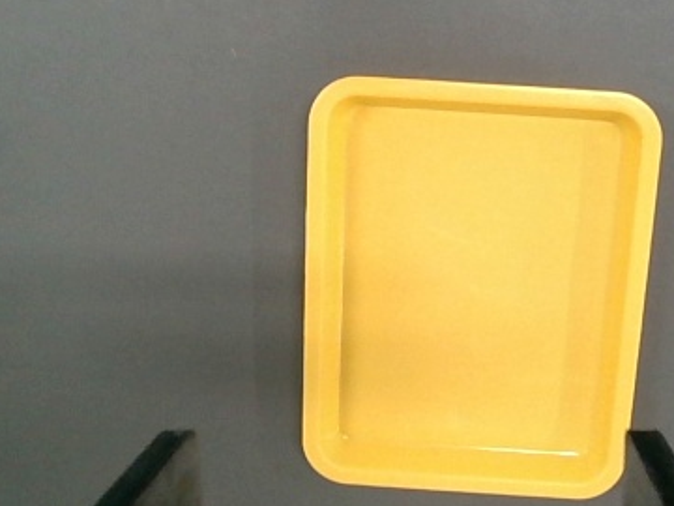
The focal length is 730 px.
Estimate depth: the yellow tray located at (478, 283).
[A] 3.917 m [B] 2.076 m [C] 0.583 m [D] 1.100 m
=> C
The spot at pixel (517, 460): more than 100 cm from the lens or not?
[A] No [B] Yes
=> A
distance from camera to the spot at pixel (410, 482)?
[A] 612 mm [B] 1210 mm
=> A
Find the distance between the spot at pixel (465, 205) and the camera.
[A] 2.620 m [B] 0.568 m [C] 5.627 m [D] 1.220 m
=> B
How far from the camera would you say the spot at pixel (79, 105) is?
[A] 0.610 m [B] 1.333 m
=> A
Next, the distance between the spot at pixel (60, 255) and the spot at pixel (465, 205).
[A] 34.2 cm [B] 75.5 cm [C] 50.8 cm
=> A
